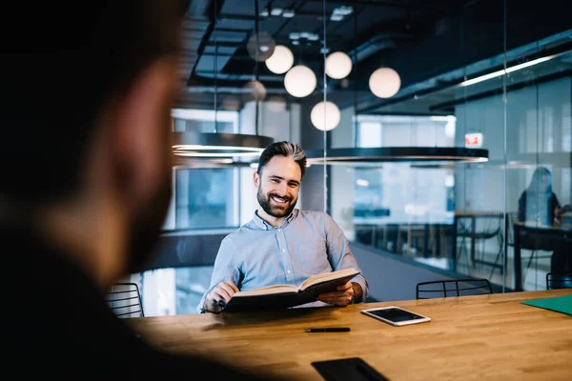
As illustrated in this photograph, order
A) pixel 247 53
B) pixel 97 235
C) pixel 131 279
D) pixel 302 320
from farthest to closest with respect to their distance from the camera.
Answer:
pixel 247 53, pixel 302 320, pixel 131 279, pixel 97 235

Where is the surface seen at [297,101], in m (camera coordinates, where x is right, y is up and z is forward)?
(0.13, 1.00, 5.56)

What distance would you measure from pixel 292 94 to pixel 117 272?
17.0ft

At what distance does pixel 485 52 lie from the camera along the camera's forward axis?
558cm

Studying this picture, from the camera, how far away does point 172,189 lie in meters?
0.28

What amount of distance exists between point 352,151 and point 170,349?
166 inches

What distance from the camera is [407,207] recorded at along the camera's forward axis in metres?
8.52

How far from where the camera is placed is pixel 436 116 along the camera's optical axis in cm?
721

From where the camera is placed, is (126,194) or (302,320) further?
(302,320)

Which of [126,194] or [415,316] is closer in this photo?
[126,194]

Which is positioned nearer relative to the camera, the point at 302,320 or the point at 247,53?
the point at 302,320

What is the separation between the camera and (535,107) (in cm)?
632

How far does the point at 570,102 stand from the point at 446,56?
8.73 ft

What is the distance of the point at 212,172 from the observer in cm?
655

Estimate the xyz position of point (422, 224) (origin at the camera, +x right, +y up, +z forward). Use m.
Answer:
(2.25, -0.56, 8.15)

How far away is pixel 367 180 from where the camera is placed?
348 inches

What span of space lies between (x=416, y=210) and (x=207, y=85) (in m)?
4.49

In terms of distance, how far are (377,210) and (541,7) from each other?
465 cm

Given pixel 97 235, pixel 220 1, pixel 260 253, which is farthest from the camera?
pixel 220 1

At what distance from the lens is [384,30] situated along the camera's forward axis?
7078 millimetres

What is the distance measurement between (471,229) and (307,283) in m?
5.20

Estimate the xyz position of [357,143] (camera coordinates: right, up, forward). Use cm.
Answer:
(112, 74, 773)

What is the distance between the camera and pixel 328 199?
287 inches
